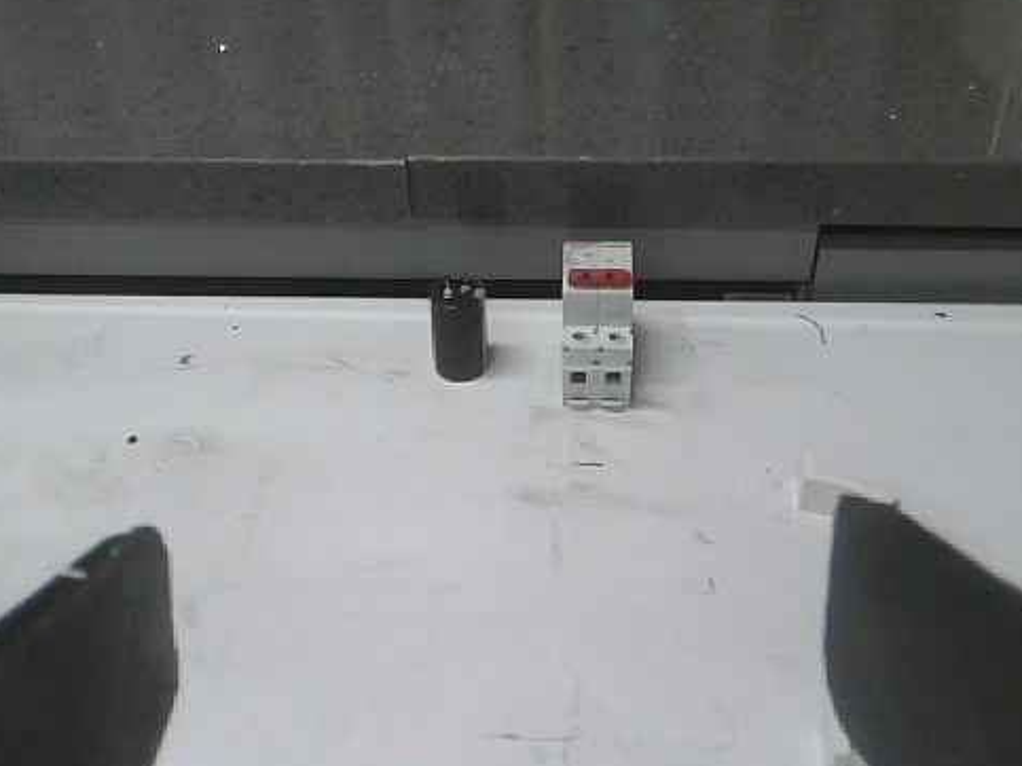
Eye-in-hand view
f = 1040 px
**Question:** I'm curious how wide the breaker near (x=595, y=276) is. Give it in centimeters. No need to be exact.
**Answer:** 3 cm

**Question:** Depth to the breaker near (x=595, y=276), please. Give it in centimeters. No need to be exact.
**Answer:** 52 cm

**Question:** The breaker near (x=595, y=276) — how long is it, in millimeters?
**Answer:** 85 mm

